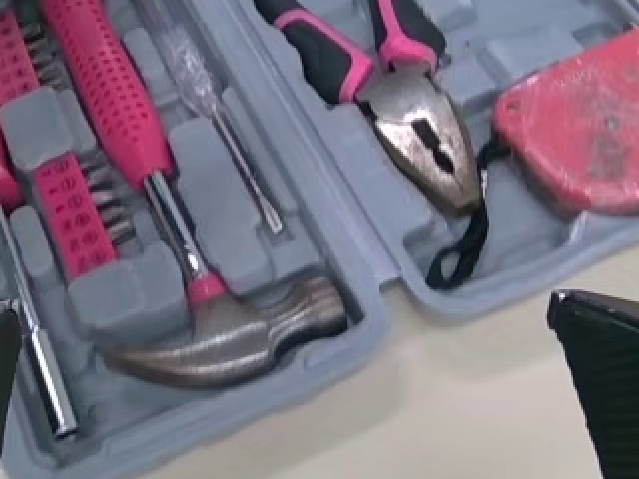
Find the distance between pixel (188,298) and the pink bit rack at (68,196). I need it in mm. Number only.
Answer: 56
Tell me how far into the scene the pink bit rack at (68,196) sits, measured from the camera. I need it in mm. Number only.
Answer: 255
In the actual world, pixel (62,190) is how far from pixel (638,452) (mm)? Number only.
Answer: 211
